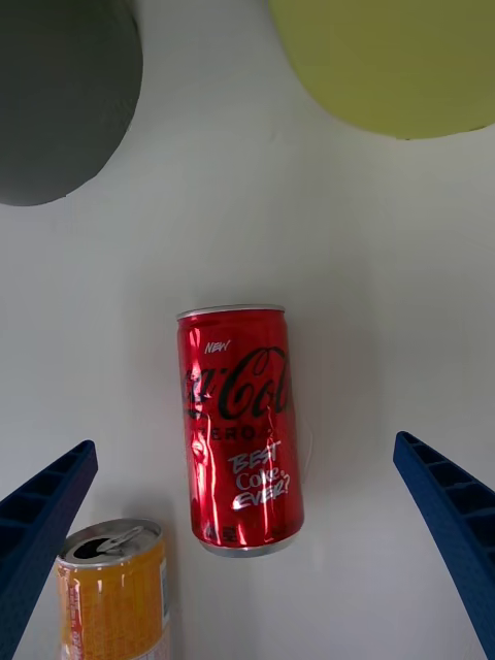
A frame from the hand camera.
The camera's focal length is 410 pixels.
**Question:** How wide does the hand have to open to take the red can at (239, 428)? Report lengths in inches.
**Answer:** I'd say 2.0 in.

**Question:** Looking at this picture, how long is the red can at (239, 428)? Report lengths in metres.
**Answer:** It's 0.103 m long.

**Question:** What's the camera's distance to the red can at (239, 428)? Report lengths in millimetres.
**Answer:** Around 167 mm.

